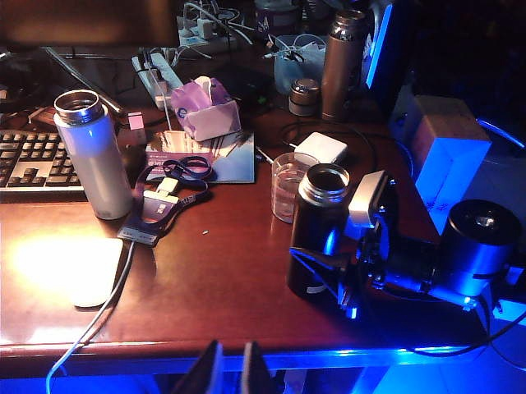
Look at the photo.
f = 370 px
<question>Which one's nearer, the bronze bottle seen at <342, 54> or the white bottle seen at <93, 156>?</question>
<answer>The white bottle</answer>
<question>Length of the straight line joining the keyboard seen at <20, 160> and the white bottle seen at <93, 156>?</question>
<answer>~24.0 cm</answer>
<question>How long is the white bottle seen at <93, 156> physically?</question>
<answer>~20.6 cm</answer>
